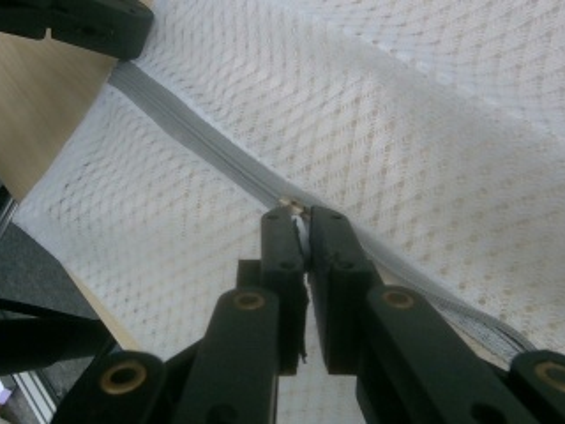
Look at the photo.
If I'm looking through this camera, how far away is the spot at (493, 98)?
I'd say 12.9 cm.
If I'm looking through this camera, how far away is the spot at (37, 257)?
I'd say 93.9 cm.
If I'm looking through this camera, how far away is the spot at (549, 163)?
I'd say 12.2 cm.
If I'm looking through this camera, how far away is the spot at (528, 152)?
I'd say 12.4 cm.
